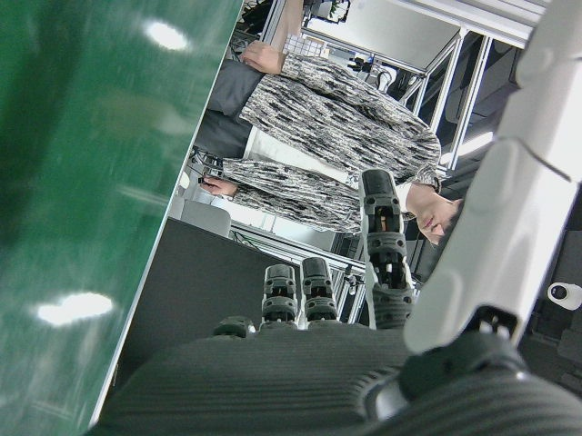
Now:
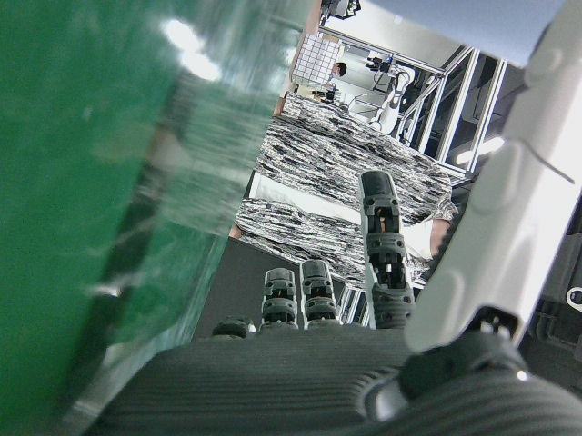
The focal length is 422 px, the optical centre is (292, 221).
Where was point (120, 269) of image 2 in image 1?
out of view
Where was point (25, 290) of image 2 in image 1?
out of view
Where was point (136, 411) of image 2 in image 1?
on the gripper
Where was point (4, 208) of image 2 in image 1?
out of view
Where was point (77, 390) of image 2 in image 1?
out of view
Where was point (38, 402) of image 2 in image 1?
out of view
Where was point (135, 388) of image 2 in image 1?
on the gripper
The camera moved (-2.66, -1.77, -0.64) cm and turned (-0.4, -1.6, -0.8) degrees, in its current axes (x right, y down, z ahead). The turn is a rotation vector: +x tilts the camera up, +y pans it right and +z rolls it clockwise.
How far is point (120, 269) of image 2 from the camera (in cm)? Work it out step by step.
In image 1: out of view, so can't triangulate
Depth ≈ 9.9 cm
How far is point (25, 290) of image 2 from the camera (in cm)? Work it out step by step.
In image 1: out of view, so can't triangulate
Depth ≈ 6.5 cm
